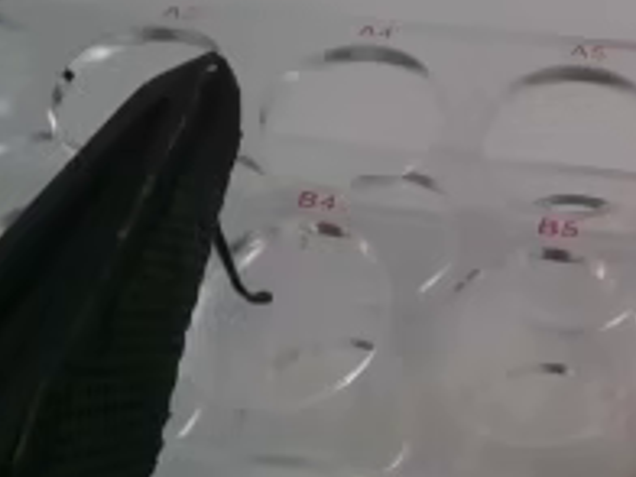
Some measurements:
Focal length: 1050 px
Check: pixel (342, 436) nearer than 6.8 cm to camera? no
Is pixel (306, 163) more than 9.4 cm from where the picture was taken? yes
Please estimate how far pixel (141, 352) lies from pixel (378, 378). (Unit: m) approx. 0.062 m
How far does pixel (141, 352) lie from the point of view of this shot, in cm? approx. 9.9 cm
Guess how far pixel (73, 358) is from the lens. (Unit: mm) approx. 86 mm
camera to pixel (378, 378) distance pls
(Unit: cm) approx. 15.5 cm
